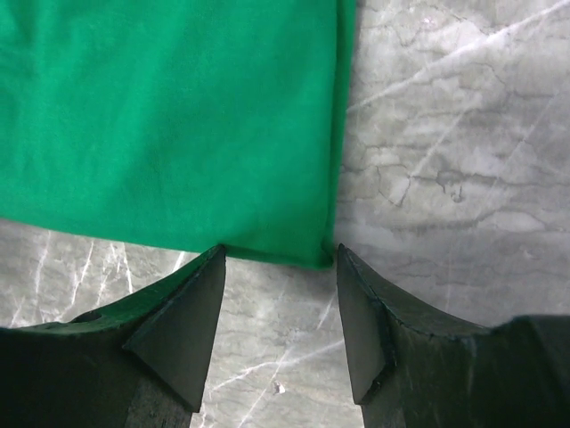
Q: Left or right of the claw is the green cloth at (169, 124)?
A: That's left.
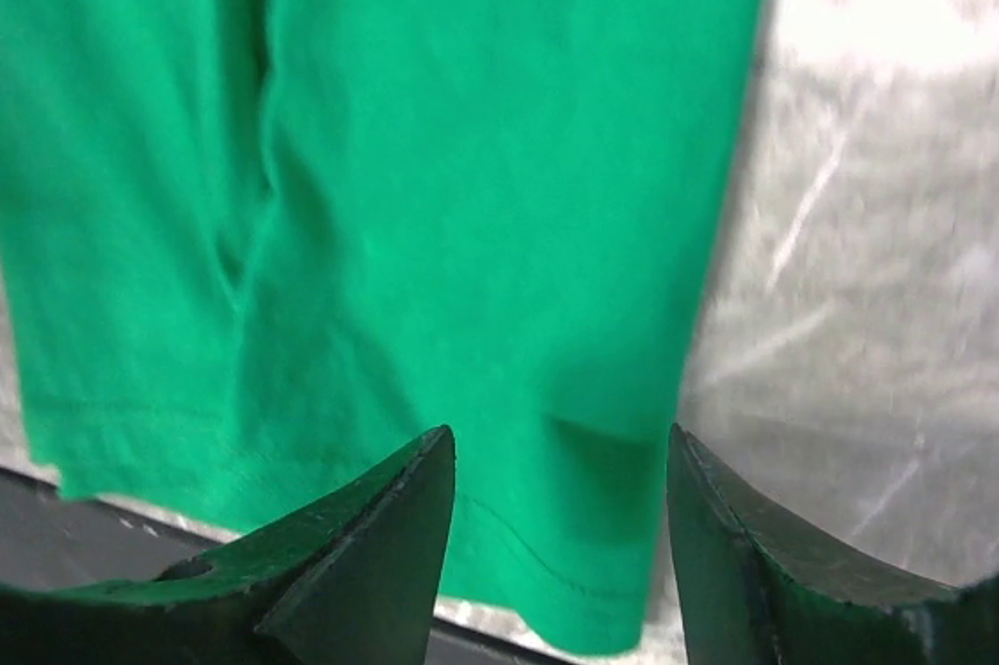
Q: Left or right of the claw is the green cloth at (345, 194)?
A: That's left.
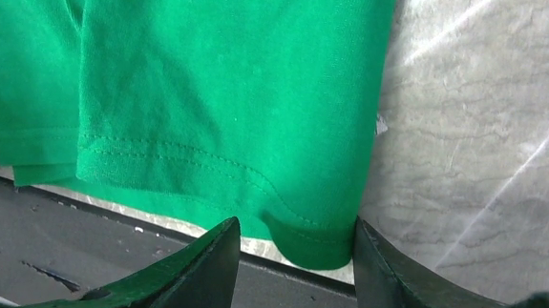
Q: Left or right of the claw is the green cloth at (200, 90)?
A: That's left.
